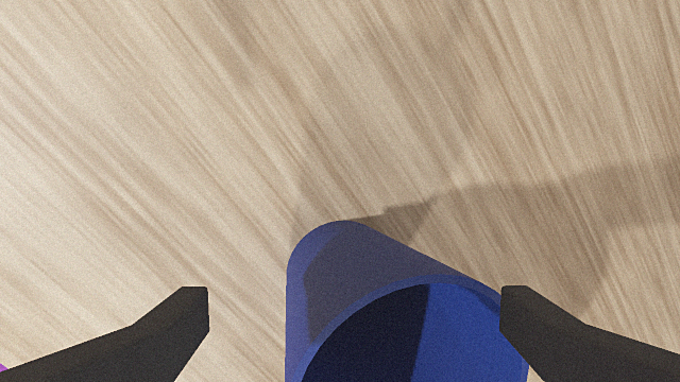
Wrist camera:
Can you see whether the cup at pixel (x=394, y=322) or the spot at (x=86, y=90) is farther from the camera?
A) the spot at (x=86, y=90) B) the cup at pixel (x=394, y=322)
B)

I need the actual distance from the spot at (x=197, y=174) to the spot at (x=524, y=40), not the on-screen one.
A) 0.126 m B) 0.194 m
B)

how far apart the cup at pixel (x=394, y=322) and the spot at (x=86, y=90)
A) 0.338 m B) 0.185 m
B)

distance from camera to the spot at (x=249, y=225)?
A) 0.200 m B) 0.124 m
A)

